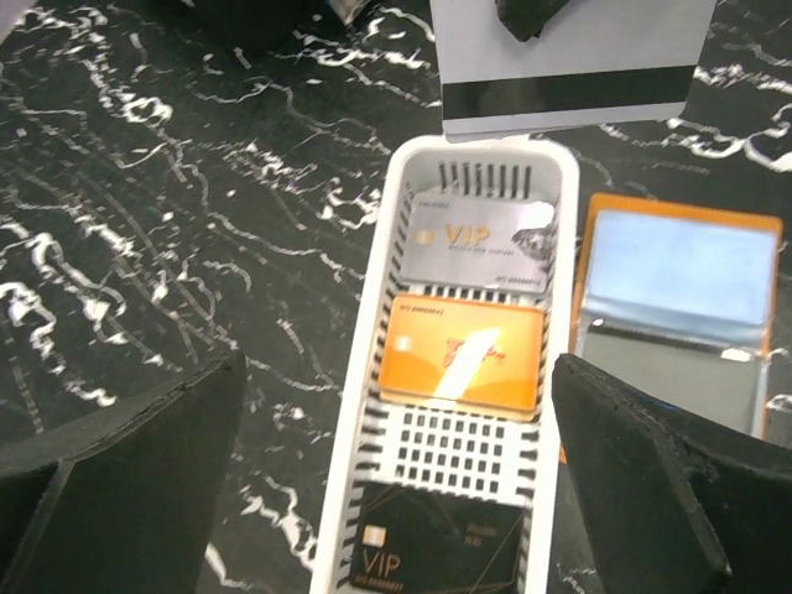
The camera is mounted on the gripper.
Question: How far must the end effector move forward until its tips are level with the basket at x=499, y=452, in meters?
Answer: 0.044 m

Question: i need the depth for the silver VIP card at x=480, y=240
(in meters)
Answer: 0.320 m

Question: Where is the basket left-right relative to the gripper fingers, and how far, in meters?
Answer: Right: 0.055 m

Question: The silver VIP card at x=480, y=240, left of the hand or right of it?
Answer: Right

